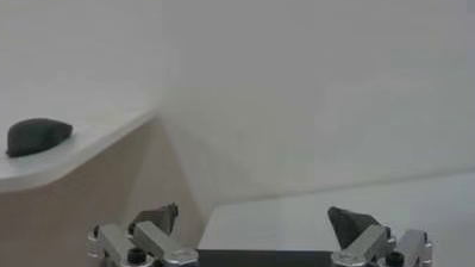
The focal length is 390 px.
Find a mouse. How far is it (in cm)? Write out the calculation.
Location: (36, 134)
Edge pixels: (8, 140), (71, 130)
Size in pixels = √((71 − 8)² + (140 − 130)²) = 64 px
True size ≈ 8.3 cm
Distance = focal length × true size ÷ size in pixels = 390 × 8.3 ÷ 64 = 50.6 cm
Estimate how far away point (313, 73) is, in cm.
67.8
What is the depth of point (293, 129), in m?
0.704
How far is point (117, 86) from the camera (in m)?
0.709
